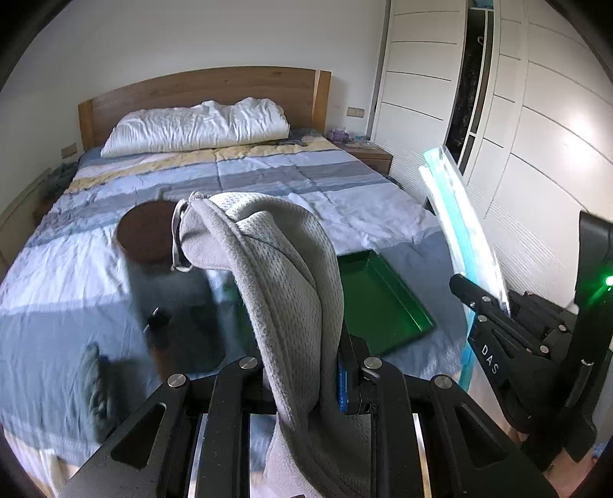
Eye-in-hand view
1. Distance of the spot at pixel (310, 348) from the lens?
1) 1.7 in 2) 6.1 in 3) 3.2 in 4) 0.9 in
3) 3.2 in
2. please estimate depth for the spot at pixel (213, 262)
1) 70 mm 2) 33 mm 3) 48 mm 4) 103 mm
4) 103 mm
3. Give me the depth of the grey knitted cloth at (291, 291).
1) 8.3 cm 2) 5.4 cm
1) 8.3 cm
